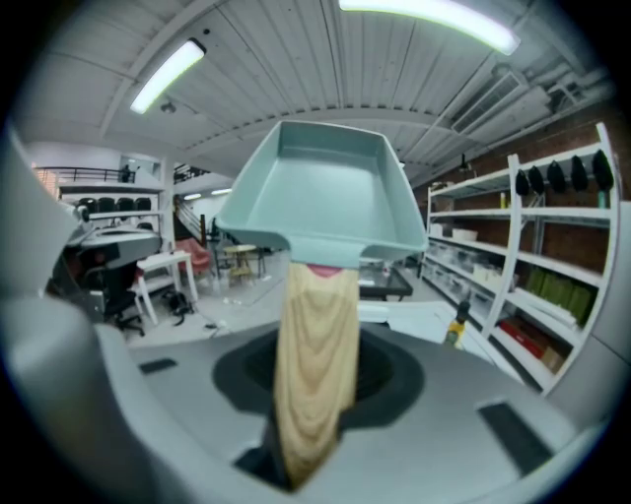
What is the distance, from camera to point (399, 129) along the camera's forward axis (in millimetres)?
2017

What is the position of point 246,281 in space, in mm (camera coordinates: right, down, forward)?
(-1531, 702, 2862)

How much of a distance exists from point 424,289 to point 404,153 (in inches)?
120.49

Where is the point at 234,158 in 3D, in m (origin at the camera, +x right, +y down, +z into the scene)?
(-2.262, -2.333, 3.220)

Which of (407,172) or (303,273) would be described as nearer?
(303,273)

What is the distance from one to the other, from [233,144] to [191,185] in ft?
13.66

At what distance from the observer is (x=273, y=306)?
202.4 centimetres

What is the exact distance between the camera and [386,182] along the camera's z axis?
143 millimetres

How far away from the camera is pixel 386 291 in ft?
3.80

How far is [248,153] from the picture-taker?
9.943 ft

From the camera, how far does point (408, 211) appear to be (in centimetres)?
11.7

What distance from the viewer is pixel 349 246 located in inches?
3.55

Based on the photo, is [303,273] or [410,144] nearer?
[303,273]

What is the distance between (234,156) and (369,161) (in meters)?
4.26

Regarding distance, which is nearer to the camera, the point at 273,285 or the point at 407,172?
the point at 273,285

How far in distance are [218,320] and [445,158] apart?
17.859 feet

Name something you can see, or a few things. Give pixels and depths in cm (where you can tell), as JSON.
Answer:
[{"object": "handle", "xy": [315, 364]}, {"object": "pan", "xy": [325, 197], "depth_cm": 13.9}]

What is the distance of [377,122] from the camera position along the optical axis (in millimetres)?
1694
